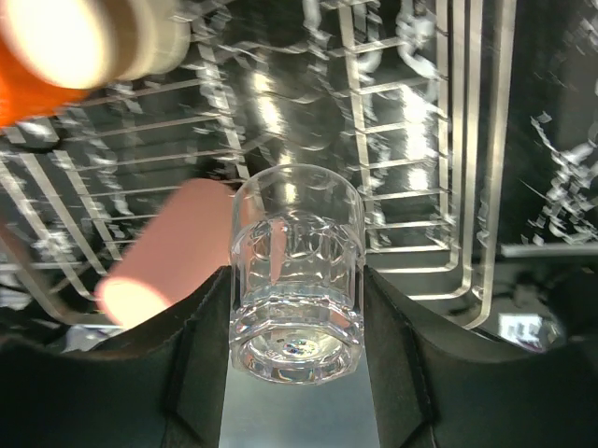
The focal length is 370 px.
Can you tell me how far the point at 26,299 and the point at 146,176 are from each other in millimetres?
296

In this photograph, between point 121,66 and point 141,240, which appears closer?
point 121,66

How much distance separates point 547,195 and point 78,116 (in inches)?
17.68

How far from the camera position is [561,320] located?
1.052ft

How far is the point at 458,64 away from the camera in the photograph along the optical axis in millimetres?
274

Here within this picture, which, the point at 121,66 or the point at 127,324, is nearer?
the point at 121,66

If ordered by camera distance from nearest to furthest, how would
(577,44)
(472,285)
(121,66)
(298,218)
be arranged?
(298,218)
(121,66)
(577,44)
(472,285)

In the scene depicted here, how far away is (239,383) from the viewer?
56.3 centimetres

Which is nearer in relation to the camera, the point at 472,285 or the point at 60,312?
the point at 472,285

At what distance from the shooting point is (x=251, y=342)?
11.7 centimetres

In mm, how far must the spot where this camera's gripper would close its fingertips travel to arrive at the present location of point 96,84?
186

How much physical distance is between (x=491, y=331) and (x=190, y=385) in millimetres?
401

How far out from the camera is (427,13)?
26.1 cm

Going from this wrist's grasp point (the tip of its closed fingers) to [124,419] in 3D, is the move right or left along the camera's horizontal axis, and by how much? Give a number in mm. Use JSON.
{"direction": "left", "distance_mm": 27}

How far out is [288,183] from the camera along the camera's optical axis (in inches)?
5.44

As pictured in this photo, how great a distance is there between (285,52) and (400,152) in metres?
0.128

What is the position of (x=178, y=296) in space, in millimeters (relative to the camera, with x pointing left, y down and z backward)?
(85, 47, -250)

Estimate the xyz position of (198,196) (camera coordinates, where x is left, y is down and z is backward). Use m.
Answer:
(0.089, -0.027, -0.314)

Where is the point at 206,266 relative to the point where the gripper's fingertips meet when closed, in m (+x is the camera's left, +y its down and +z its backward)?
(0.071, 0.010, -0.128)

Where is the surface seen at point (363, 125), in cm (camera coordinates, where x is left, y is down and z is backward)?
(-5.2, -8.8, -31.4)

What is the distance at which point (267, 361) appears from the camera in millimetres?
121

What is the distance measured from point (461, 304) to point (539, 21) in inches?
10.57

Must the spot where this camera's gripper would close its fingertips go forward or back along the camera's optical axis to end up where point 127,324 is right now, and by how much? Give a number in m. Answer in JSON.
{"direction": "forward", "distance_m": 0.120}

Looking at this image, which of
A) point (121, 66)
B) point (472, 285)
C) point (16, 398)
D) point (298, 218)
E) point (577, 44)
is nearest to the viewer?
point (16, 398)

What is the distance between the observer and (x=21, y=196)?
1.457 feet

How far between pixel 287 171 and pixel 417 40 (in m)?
0.198

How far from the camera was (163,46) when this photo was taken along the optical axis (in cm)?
24.2
